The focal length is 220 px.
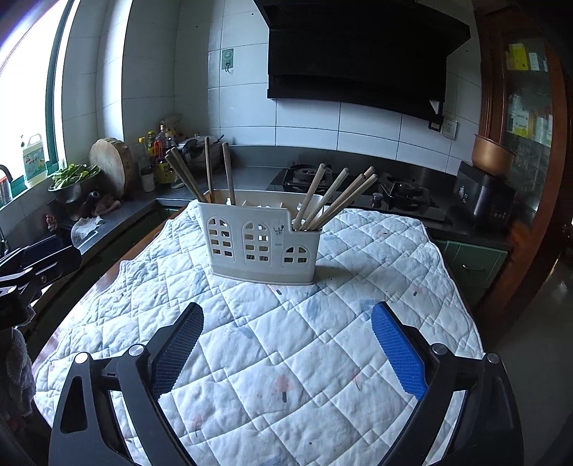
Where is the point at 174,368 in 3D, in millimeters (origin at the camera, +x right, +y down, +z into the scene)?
(-45, 50, 71)

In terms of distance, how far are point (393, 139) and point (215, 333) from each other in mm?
1155

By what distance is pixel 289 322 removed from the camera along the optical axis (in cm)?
31.0

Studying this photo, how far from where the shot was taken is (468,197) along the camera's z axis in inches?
26.78

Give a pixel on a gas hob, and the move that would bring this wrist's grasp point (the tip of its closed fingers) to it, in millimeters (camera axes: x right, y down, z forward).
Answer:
(406, 191), offset (507, -256, 683)

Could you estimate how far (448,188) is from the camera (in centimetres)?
97.9

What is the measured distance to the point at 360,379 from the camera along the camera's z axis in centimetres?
23.1

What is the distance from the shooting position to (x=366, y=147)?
1.016 metres

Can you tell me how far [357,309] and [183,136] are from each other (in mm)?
1274

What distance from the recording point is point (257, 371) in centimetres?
24.0

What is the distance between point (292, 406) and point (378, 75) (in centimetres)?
117.8

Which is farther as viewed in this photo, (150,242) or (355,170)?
(355,170)

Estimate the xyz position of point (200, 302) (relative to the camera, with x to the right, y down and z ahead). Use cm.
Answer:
(-13.9, 9.5, 33.3)

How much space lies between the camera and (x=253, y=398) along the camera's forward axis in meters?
0.209

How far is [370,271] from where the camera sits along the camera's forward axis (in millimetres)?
413

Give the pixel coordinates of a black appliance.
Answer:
(484, 201)

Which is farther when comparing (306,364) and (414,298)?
(414,298)

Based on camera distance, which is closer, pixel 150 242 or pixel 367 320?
pixel 367 320

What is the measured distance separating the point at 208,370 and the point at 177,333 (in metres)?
0.208
